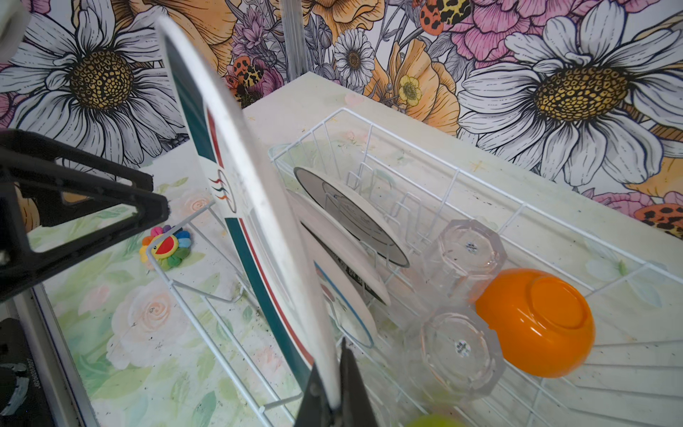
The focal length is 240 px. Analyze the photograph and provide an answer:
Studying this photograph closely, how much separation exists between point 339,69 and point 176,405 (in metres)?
0.730

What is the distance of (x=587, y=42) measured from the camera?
33.7 centimetres

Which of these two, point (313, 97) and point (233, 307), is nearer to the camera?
point (233, 307)

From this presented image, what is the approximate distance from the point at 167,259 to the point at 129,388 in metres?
0.157

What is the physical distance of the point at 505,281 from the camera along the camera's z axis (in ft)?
0.923

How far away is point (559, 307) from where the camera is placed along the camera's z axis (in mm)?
247

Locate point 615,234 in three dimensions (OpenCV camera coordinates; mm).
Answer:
(453, 11, 384)

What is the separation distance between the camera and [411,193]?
1.428ft

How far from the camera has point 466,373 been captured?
19.0 centimetres

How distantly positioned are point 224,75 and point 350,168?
1.325 ft

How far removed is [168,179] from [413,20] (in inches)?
22.16

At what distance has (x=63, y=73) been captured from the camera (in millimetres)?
399

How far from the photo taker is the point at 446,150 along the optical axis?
0.499m

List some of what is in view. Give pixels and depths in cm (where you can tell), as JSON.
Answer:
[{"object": "small rainbow flower toy", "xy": [166, 246]}, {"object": "overturned orange bowl", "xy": [536, 321], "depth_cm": 24.5}]

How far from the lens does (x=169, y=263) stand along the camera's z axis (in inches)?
14.43

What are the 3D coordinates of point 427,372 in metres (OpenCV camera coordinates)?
(0.078, 0.115, 0.201)

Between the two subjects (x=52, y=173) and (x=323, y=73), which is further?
(x=323, y=73)

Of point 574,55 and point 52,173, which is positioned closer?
point 52,173
